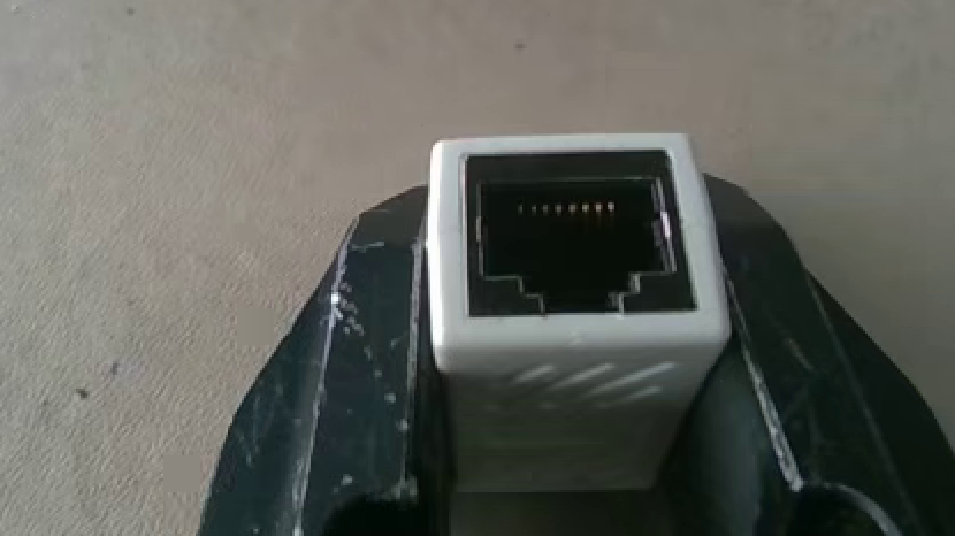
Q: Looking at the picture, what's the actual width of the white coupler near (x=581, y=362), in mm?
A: 21 millimetres.
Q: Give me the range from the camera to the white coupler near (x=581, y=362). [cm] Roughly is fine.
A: 7 centimetres.
